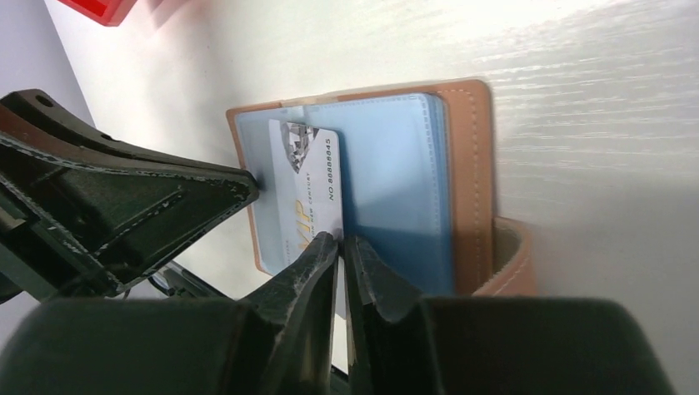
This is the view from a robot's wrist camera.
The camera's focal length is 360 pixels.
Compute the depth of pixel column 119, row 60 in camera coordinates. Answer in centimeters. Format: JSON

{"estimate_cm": 34.4}

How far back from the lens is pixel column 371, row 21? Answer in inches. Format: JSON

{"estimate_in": 4.7}

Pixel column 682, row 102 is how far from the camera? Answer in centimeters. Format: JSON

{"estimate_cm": 7.2}

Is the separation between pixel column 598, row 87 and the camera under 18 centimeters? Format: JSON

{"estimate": true}

